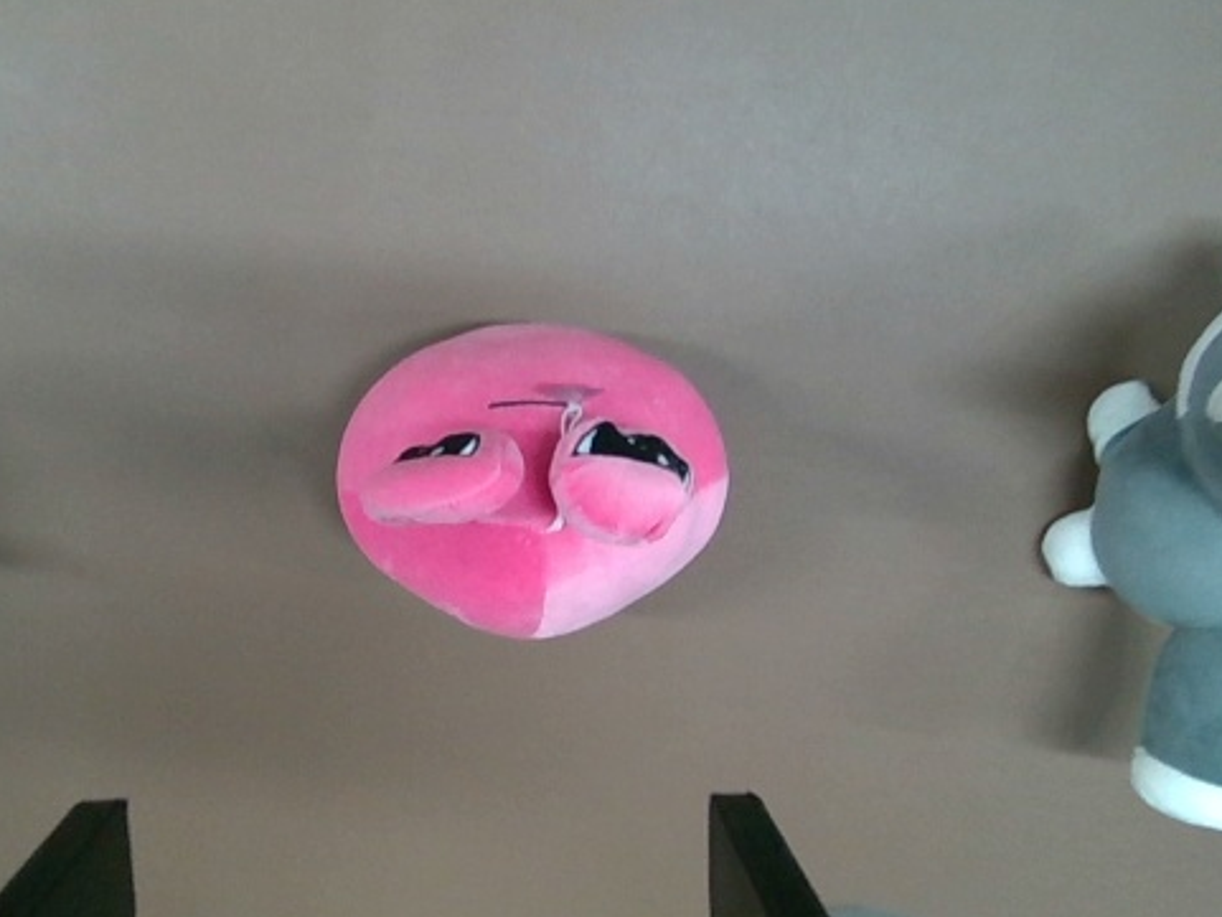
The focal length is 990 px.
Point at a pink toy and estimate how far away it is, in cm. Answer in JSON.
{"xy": [534, 471], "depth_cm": 40.1}
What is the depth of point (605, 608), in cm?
45.0
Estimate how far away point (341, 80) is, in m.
0.518
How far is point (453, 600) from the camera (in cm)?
45.2
